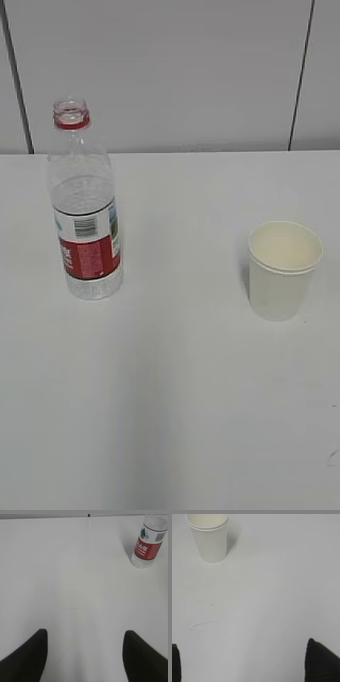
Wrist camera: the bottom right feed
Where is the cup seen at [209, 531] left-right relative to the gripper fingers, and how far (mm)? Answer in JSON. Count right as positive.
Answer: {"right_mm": -49}
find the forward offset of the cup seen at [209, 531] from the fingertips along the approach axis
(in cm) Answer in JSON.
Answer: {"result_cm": 31.5}
